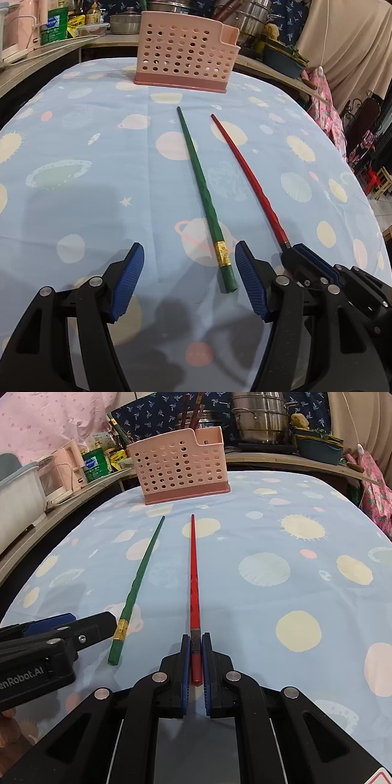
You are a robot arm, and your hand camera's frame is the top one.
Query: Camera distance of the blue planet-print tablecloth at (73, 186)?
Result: 142 mm.
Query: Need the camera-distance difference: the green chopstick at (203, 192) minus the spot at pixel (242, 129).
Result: -90 mm.
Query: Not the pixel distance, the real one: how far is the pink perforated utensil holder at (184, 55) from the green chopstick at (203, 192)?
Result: 262 mm.
